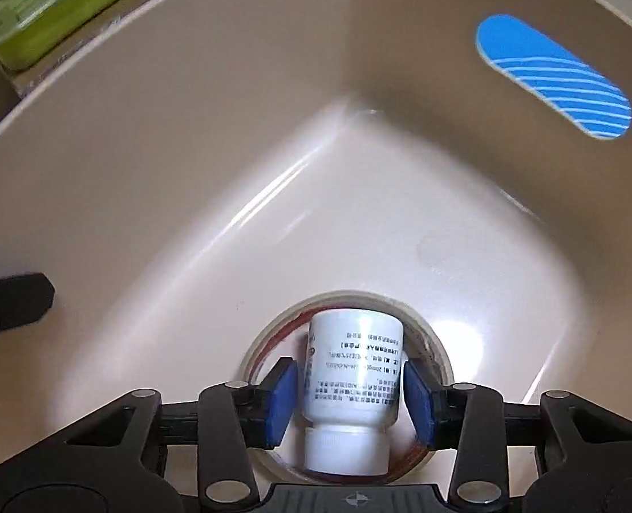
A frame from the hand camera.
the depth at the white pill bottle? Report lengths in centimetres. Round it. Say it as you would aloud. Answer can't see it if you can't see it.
fourteen centimetres
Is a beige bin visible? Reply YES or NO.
YES
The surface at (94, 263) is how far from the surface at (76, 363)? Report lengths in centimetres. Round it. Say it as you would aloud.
five centimetres
